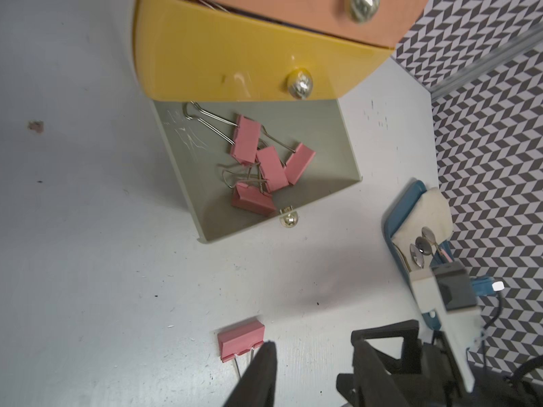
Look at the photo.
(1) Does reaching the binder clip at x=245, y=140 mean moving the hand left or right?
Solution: That's left.
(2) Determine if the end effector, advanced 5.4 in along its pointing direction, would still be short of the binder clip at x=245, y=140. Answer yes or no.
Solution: Yes.
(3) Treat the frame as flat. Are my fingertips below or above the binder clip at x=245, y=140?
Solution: The fingertips appear below the binder clip at x=245, y=140 in the frame.
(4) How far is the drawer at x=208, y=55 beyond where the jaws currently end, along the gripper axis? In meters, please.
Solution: Around 0.109 m forward.
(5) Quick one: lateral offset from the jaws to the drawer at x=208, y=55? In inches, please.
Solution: 2.3 in left to line up with the drawer at x=208, y=55.
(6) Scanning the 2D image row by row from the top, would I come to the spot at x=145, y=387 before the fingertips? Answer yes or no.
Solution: No.
